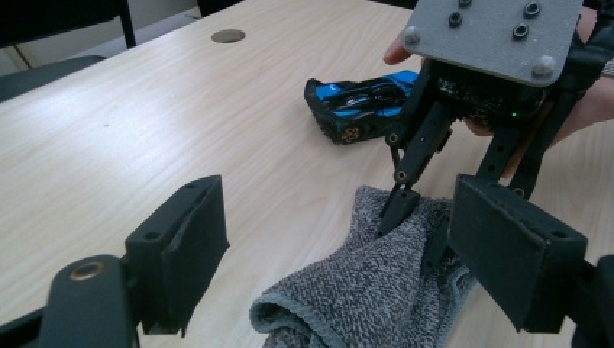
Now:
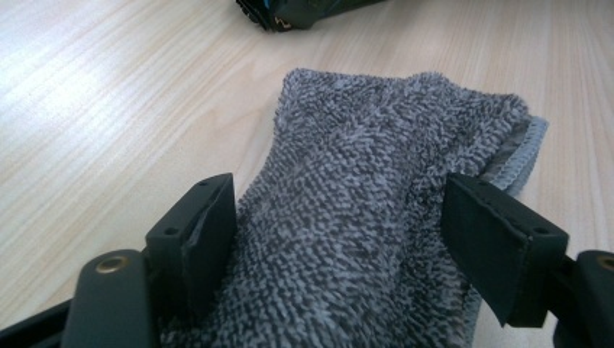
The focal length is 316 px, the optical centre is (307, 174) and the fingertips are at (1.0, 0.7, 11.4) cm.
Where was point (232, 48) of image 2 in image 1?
[310, 152]
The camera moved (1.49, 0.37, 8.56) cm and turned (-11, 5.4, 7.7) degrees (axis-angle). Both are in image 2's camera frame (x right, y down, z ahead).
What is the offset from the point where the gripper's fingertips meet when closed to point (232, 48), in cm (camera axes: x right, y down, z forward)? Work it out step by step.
Same point in image 1: (310, 152)
Lens distortion: small
With the camera's turn undone = (310, 152) rotated by (11, -5.4, -7.7) degrees = (272, 91)
Disparity in y = 91 - 48 = 43 px
Pixels from centre = 91 - 174 = -83 px
Depth = (focal length × move down - pixels from centre × move ahead) / disparity = (316 × 0.37 - (-83) × 8.56) / 43 = (116.92 - (-710.48)) / 43 = 827.4 / 43 = 19.2 cm
Right of the camera = (x - centre x) × depth / focal length = (232 - 307) × 19.2 / 316 = -4.6 cm
Down from the camera = (y - centre y) × depth / focal length = (48 - 174) × 19.2 / 316 = -7.7 cm
Offset = (right, down, depth) - fingertips = (-4.6, -7.7, 19.2) - (1.0, 0.7, 11.4) = (-5.6, -8.4, 7.8) cm
Between the fingers? no
